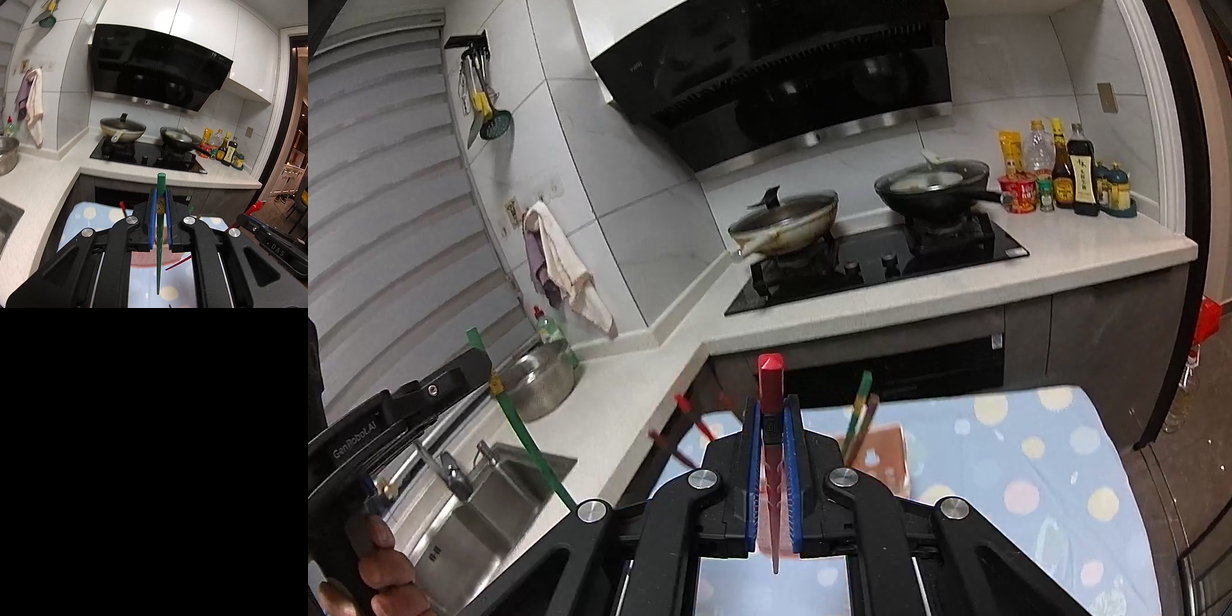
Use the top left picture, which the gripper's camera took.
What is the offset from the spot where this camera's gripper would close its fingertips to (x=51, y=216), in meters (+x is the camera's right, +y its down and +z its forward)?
(-0.341, 0.166, 0.224)

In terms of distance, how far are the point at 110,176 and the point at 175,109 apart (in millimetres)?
771

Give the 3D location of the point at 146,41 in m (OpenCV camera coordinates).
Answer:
(-0.051, -0.640, 0.652)

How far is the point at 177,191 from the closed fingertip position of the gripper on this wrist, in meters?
0.741

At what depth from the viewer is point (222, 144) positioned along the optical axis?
1.213m

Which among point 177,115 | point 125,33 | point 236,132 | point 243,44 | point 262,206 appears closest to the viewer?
point 125,33

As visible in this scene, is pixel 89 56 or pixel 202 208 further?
pixel 202 208

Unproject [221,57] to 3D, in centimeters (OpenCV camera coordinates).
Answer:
(41.5, -60.5, 69.6)

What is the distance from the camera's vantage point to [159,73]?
87.9 cm

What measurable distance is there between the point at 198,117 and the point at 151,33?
33.51 inches

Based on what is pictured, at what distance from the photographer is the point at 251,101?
3.764 feet

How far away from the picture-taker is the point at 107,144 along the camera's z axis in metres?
0.920

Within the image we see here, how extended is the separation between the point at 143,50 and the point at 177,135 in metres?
0.608

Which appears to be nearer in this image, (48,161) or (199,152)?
(48,161)

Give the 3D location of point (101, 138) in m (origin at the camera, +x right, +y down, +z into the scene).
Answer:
(-0.418, -0.121, 1.104)

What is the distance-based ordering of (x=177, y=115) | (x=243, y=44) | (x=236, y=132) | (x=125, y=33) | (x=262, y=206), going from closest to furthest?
(x=125, y=33), (x=243, y=44), (x=177, y=115), (x=236, y=132), (x=262, y=206)

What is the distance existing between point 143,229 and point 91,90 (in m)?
1.208

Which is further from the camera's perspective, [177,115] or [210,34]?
[177,115]

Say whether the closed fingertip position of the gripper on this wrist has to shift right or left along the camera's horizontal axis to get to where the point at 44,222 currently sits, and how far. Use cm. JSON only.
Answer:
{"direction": "left", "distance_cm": 34.8}

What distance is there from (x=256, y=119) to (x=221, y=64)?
26.23 inches

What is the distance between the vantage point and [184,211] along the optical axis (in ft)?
0.290

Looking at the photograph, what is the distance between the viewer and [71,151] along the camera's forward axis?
2.583 feet

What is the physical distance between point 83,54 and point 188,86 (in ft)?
2.485

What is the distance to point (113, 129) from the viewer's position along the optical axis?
32.95 inches

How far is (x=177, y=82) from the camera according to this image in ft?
3.107

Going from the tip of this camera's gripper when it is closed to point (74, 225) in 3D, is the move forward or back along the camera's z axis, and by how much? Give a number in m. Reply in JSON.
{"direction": "forward", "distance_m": 0.284}

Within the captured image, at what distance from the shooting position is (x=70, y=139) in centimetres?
80.8
